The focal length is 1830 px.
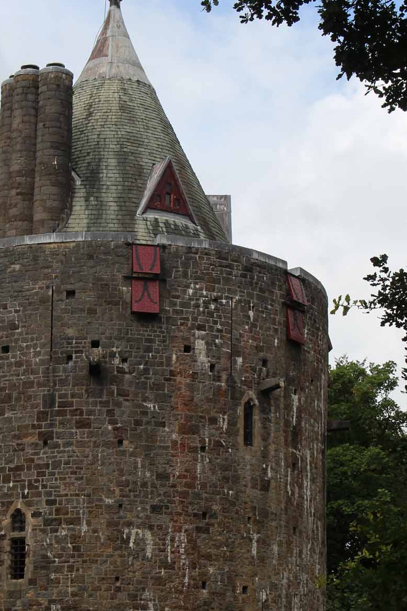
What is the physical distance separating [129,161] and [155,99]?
3.13 metres

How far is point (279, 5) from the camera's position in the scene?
2467cm

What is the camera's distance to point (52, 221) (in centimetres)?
3873

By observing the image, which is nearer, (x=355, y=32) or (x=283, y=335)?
(x=355, y=32)

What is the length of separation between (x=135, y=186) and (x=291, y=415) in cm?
633

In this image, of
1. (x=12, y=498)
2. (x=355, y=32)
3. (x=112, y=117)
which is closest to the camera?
(x=355, y=32)

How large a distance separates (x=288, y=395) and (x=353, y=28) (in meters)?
14.3

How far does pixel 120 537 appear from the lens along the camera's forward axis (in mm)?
34174

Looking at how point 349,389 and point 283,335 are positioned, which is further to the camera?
point 349,389

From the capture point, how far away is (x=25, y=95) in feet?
130

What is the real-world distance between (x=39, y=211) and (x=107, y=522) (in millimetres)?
7844

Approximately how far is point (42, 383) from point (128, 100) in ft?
29.9

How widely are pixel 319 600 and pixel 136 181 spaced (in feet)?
32.4

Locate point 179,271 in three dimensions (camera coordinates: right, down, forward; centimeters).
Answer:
(-47, -66, 3605)

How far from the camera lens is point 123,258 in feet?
118

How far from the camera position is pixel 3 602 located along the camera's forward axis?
34.2 meters

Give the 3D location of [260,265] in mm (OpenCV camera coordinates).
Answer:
(1151, -816, 37148)

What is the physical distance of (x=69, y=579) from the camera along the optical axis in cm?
3390

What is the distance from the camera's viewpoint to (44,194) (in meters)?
39.1

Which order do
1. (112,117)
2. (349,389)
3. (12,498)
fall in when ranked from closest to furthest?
(12,498)
(112,117)
(349,389)

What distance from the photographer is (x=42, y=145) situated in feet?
129

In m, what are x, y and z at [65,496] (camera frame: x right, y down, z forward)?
(-2.62, 3.61, 34.45)

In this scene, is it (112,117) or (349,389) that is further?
(349,389)
